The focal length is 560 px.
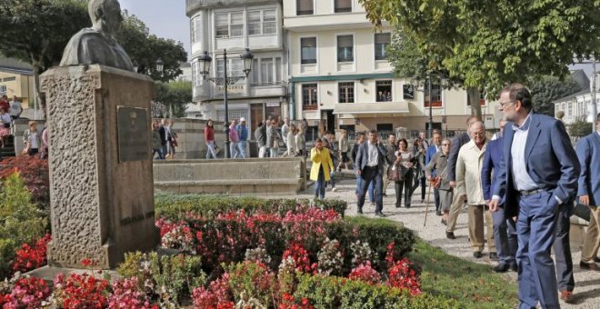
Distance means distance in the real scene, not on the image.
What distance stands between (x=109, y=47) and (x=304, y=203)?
470 centimetres

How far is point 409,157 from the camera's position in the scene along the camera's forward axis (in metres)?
13.5

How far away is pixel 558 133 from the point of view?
189 inches

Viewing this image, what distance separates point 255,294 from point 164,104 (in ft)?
191

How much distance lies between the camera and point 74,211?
16.2 feet

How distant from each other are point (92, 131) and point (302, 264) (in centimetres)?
239

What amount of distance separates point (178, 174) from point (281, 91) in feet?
91.2

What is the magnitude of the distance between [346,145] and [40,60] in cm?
2212

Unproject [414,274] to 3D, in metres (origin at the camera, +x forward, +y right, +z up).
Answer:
(5.30, 1.08, -1.14)

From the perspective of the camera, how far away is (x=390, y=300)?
4051mm

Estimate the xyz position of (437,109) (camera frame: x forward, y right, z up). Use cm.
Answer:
(4197, 1031, 337)

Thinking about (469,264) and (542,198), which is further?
(469,264)

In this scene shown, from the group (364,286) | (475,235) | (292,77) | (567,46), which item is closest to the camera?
(364,286)

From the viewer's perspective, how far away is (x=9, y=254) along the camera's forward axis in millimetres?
5367

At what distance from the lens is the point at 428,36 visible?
33.2 feet

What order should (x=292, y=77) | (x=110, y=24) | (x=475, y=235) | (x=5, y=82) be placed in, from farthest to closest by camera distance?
(x=5, y=82) > (x=292, y=77) > (x=475, y=235) > (x=110, y=24)

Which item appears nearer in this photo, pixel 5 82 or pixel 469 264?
pixel 469 264

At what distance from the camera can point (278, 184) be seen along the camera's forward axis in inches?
618

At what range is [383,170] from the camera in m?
12.7

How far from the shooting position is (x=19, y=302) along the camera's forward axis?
14.3 feet

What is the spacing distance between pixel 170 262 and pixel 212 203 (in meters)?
4.51

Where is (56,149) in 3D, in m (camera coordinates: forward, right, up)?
(4.93, -2.14, 0.04)

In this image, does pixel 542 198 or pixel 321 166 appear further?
pixel 321 166
